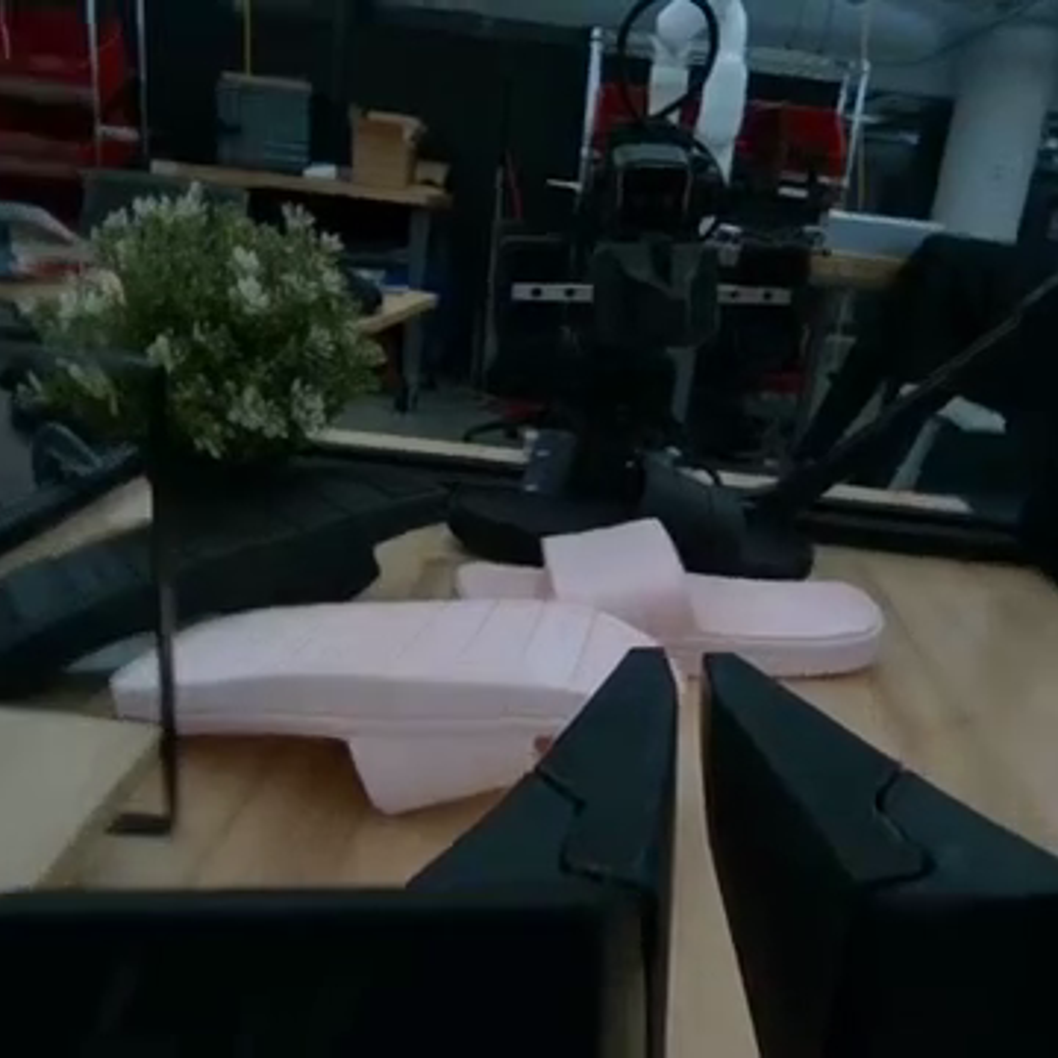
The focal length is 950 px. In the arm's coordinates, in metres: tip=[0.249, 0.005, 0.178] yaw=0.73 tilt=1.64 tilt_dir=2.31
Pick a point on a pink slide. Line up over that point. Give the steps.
Pink slide: pixel (800, 627)
Where the gripper would land: below the picture
Error right in the picture: about 0.122 m
Error up in the picture: about 0.410 m
Picture right, in the arm's axes = (cos(yaw), sin(yaw)) = (cos(0.73), sin(0.73)) = (0.745, 0.667)
Picture up, in the arm's axes = (-sin(yaw), cos(yaw)) = (-0.667, 0.745)
Move = error right * picture right + error up * picture up = 0.122 * (0.745, 0.667) + 0.410 * (-0.667, 0.745) = (-0.183, 0.387) m
Goal = tip + move = (0.249, 0.005) + (-0.183, 0.387) = (0.066, 0.392) m
Length of the move = sqrt((-0.183)^2 + 0.387^2) = 0.428 m
Lined up before moving (within 0.02 m)? 0.428 >= 0.02, so no
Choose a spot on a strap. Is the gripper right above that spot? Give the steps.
Strap: pixel (615, 571)
Where the gripper would land: below the picture
Error right in the picture: about 0.012 m
Error up in the picture: about 0.403 m
Picture right, in the arm's axes = (cos(yaw), sin(yaw)) = (cos(0.73), sin(0.73)) = (0.745, 0.667)
Picture up, in the arm's axes = (-sin(yaw), cos(yaw)) = (-0.667, 0.745)
Move = error right * picture right + error up * picture up = 0.012 * (0.745, 0.667) + 0.403 * (-0.667, 0.745) = (-0.260, 0.308) m
Goal = tip + move = (0.249, 0.005) + (-0.260, 0.308) = (-0.011, 0.313) m
Length of the move = sqrt((-0.260)^2 + 0.308^2) = 0.403 m
Lined up (within 0.02 m)? 0.403 >= 0.02, so no
